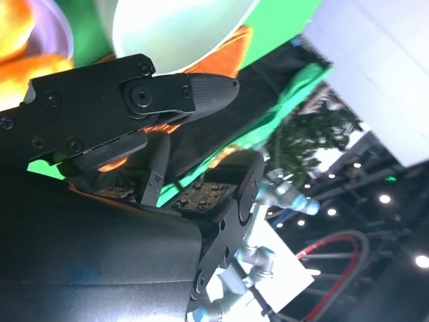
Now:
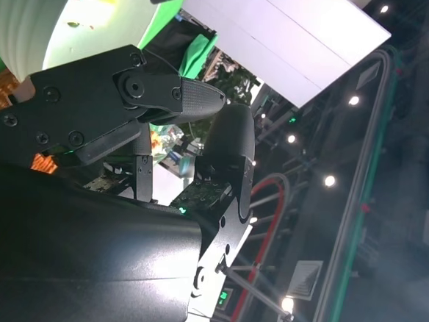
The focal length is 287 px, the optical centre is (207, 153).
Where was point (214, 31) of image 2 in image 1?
[328, 63]
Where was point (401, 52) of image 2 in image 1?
out of view
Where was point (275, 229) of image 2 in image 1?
[339, 291]
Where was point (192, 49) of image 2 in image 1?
[300, 75]
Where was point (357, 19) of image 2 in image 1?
out of view
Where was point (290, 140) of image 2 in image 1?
[383, 200]
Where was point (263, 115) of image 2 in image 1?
[357, 165]
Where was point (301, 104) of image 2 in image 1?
[407, 163]
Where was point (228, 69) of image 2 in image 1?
[332, 107]
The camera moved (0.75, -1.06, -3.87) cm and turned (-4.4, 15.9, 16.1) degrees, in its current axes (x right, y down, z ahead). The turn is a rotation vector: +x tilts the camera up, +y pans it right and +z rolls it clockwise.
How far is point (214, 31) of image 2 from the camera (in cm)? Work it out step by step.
Same point in image 1: (328, 63)
Lens distortion: small
With the camera's turn undone = (328, 63) rotated by (4.4, -15.9, -16.1) degrees = (214, 26)
Shift in y = 26 - 31 = -5 px, too small to triangulate
Estimated depth ≈ 130.7 cm
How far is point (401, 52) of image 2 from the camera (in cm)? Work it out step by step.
Same point in image 1: out of view, so can't triangulate
Estimated depth ≈ 424.0 cm
